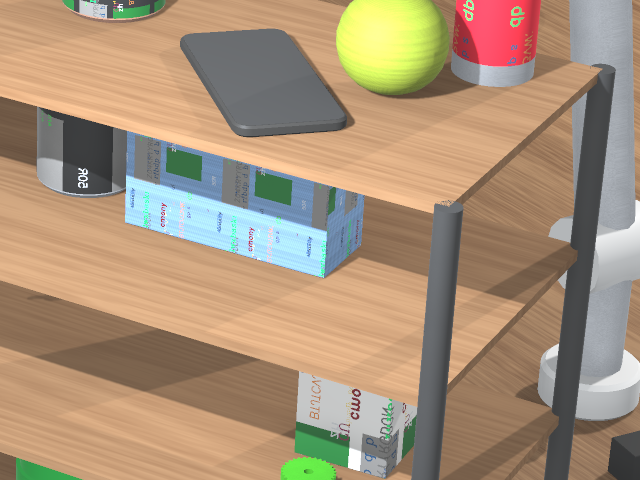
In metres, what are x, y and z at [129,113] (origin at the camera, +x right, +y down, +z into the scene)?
(-0.124, -0.083, 1.684)

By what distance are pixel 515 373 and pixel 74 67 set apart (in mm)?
661

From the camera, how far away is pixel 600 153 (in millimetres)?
1816

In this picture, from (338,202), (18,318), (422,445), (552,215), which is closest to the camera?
(422,445)

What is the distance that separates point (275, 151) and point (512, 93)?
19.5 cm

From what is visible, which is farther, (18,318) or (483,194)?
(483,194)

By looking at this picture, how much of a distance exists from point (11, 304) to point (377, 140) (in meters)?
0.464

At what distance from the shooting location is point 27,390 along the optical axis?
6.248ft

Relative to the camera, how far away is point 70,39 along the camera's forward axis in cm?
178.9

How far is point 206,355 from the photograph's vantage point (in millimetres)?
1966

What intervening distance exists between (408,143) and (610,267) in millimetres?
506

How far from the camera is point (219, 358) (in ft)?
6.439

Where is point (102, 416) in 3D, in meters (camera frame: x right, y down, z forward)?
(-0.158, 0.128, 1.877)

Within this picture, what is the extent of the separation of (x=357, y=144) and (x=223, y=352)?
0.358m

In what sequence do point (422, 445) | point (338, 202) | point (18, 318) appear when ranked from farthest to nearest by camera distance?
point (18, 318)
point (338, 202)
point (422, 445)

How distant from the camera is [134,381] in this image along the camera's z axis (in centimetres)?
192.5

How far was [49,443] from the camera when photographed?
184.0 cm

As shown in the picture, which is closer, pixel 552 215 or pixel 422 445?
pixel 422 445

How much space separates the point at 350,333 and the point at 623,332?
523 mm

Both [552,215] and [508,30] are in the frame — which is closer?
[508,30]

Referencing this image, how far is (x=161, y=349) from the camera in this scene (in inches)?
77.56

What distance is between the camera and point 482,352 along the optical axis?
1.716 m

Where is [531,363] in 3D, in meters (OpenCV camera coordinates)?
(0.187, 0.109, 2.281)
